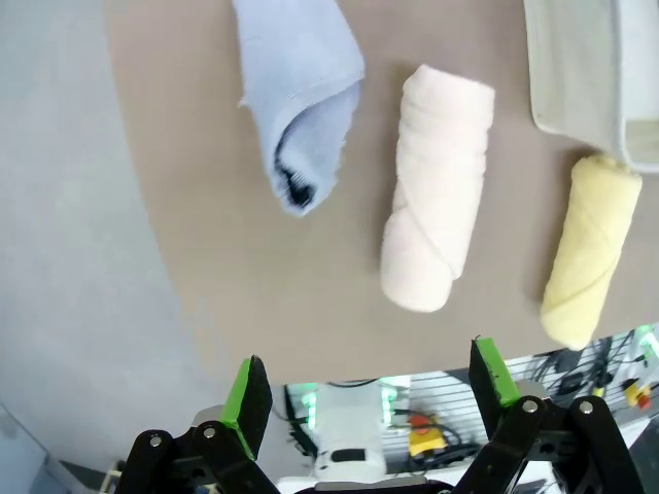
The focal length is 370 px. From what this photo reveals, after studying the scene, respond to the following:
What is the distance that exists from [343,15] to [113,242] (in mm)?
1449

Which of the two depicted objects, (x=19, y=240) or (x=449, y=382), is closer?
(x=449, y=382)

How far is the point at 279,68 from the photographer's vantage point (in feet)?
0.601

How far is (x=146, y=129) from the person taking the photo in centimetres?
34.2

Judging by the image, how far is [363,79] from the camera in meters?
0.322

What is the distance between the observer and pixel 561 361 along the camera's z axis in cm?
68.3

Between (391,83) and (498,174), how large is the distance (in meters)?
0.148

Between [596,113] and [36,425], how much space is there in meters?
3.850

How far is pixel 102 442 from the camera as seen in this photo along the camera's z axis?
2237 millimetres

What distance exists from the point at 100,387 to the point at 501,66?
2.441 metres

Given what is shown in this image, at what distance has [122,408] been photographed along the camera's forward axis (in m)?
1.980

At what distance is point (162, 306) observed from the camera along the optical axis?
1543 mm

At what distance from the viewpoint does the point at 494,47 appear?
299mm

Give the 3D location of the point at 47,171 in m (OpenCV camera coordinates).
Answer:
(-1.174, -0.337, 1.224)

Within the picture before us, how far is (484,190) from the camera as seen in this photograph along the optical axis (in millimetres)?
372

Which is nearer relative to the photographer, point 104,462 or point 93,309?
point 93,309

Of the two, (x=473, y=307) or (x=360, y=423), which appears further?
(x=360, y=423)

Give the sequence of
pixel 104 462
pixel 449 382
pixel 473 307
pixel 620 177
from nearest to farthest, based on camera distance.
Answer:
pixel 620 177 → pixel 473 307 → pixel 449 382 → pixel 104 462

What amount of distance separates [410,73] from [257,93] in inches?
7.68

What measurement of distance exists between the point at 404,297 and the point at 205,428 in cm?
27.9

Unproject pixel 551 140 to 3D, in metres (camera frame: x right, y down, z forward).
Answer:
(0.240, -0.120, 0.340)

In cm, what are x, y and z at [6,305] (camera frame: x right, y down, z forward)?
(-190.7, 31.6, 160.0)

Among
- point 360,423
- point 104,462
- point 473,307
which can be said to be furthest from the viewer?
point 104,462
